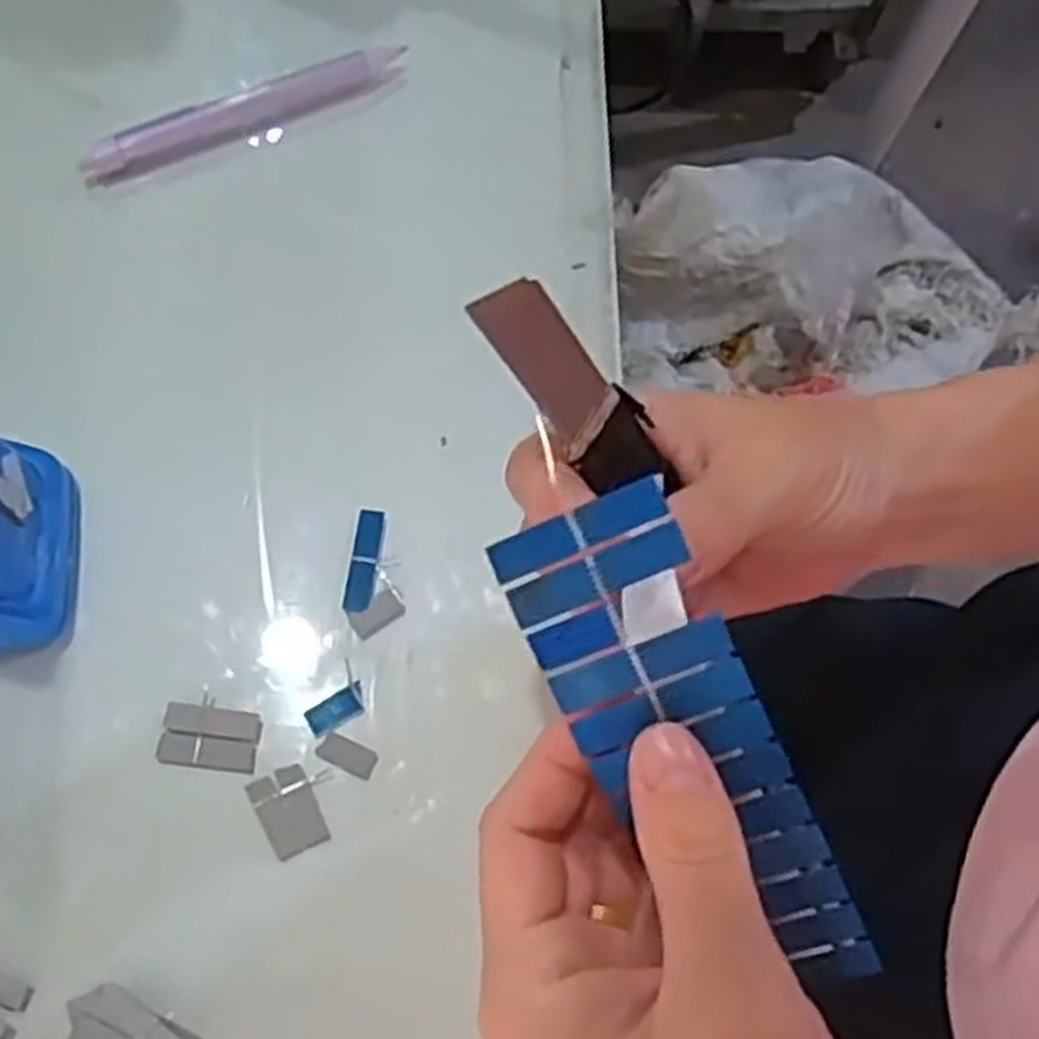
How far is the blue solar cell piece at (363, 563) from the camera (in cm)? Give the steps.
Edge pixels: (374, 510), (355, 615)
Actual size ≈ 3.8 cm
Apparent size = √((374 - 355)² + (615 - 510)²) = 107 px
Focal length ≈ 1020 px
Distance from the camera = focal length · actual size / apparent size = 1020 · 3.8 / 107 = 36.2 cm
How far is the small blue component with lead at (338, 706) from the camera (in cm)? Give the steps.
Edge pixels: (308, 727), (362, 694)
Actual size ≈ 2.2 cm
Apparent size = √((362 - 308)² + (727 - 694)²) = 63 px
Distance from the camera = focal length · actual size / apparent size = 1020 · 2.2 / 63 = 35.6 cm
